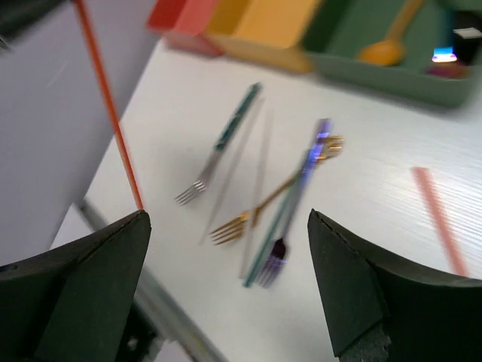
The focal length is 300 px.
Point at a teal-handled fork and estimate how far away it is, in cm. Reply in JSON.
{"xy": [199, 185], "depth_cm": 46.2}
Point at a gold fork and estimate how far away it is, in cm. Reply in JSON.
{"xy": [231, 230], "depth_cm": 40.8}
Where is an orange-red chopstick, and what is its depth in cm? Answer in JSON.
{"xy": [422, 175], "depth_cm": 29.1}
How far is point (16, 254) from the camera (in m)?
0.65
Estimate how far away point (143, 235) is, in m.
0.14
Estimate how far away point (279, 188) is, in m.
0.38
